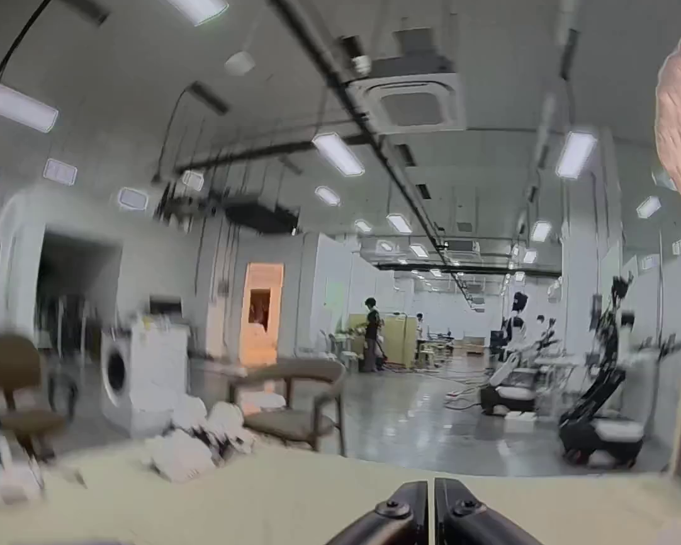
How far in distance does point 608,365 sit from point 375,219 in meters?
6.843

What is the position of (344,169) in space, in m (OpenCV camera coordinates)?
(0.015, -1.612, 5.579)

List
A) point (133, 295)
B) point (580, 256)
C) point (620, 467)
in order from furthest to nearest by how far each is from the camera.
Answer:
1. point (133, 295)
2. point (580, 256)
3. point (620, 467)

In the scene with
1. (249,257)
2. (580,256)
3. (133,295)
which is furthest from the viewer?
(249,257)

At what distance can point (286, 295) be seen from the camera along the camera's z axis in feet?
26.248

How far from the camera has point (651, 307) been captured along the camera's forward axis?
8.903 ft

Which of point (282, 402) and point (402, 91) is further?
point (402, 91)

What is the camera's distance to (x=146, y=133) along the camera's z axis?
7.721 metres

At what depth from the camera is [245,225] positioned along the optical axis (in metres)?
8.217

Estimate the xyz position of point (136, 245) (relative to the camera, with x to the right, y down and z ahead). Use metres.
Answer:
(-4.508, -0.717, 7.227)

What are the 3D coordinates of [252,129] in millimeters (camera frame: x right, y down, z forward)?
(-2076, -3164, 7636)

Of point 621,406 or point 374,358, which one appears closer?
point 621,406

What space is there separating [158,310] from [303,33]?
6369 millimetres

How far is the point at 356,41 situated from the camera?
4956 mm

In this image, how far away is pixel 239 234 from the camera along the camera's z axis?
839.6cm

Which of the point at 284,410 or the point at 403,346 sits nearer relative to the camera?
the point at 284,410

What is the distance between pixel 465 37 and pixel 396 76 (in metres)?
2.381

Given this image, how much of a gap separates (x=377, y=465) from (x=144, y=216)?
8066 mm

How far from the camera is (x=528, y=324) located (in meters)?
3.924

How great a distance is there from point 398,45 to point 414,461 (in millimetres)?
5543

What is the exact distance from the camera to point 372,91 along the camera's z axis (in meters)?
3.363

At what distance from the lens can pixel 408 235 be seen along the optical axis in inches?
334.90

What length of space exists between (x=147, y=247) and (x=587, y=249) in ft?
29.200
